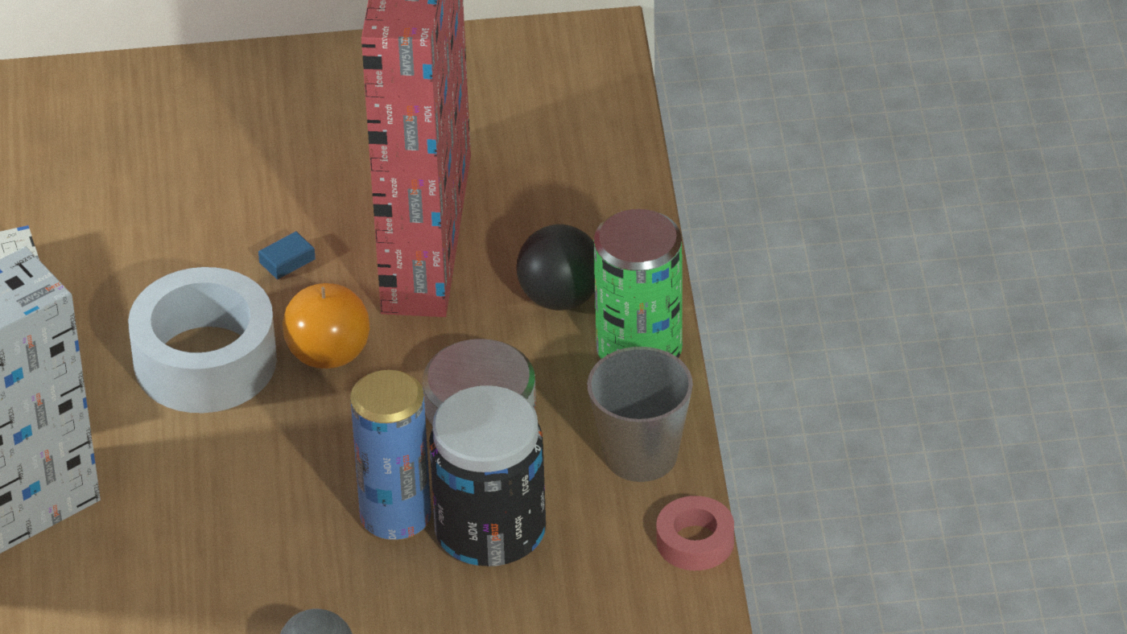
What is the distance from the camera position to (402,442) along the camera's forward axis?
3.242m

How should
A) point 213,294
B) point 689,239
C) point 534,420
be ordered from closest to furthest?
1. point 534,420
2. point 213,294
3. point 689,239

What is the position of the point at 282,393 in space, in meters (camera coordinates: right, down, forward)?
(-0.214, 0.059, 3.428)

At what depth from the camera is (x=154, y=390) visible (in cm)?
341.7

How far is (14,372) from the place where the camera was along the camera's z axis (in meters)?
3.210

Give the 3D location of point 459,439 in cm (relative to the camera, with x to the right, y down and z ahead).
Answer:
(-7.5, 8.8, 322.9)

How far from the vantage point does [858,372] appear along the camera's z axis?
4.350 meters

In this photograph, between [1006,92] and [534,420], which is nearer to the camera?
[534,420]

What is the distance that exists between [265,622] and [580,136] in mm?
566

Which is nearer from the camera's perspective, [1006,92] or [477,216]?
[477,216]

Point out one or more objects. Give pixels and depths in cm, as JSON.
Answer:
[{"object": "can", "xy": [638, 282], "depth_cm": 335.6}]

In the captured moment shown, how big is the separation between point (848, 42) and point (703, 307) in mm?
422

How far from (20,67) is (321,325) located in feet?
1.481

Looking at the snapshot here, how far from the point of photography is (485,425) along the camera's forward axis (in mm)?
3238

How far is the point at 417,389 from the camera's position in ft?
10.633

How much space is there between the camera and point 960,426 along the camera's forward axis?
4295 millimetres

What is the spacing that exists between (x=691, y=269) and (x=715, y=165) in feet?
0.501

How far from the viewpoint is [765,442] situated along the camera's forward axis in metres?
4.285
